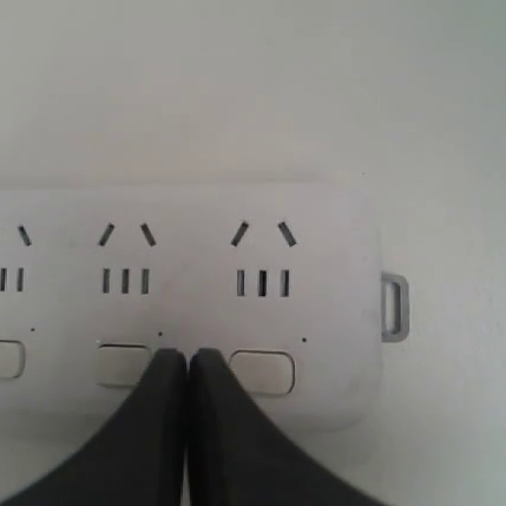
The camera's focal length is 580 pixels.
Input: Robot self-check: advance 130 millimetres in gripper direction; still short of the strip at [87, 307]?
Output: No
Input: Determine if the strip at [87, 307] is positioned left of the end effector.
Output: Yes
